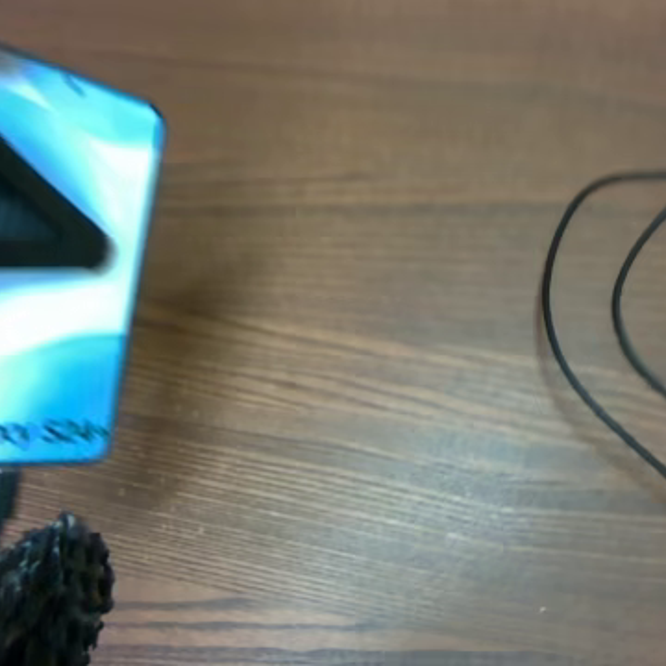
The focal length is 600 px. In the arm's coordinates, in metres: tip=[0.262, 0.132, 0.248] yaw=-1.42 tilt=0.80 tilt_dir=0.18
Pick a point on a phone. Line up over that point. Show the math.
Phone: pixel (13, 343)
Going straight down, the gripper lands at: (422, 557)
Gap right in the picture ~ -0.157 m
Gap up in the picture ~ 0.076 m
Picture right, in the arm's axes = (cos(yaw), sin(yaw)) = (cos(-1.42), sin(-1.42)) = (0.150, -0.989)
Picture up, in the arm's axes = (-sin(yaw), cos(yaw)) = (0.989, 0.150)
Move = gap right * picture right + gap up * picture up = -0.157 * (0.150, -0.989) + 0.076 * (0.989, 0.150) = (0.052, 0.167) m
Target = tip + move = (0.262, 0.132) + (0.052, 0.167) = (0.314, 0.299) m
Distance to move = sqrt(0.052**2 + 0.167**2) = 0.175 m
Lined up before the move (within 0.02 m)? 0.175 >= 0.02, so no
